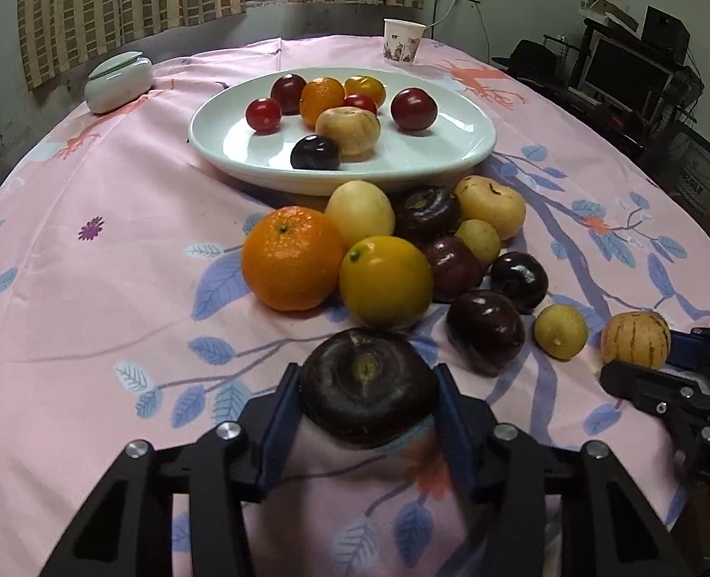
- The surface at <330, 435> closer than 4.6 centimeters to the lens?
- no
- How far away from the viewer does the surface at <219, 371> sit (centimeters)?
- The depth is 12.6 centimeters.
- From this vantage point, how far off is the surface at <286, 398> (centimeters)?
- Estimated at 9.8 centimeters.
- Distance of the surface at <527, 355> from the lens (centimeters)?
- I'd estimate 13.3 centimeters.
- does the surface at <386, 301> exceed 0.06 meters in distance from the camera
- yes
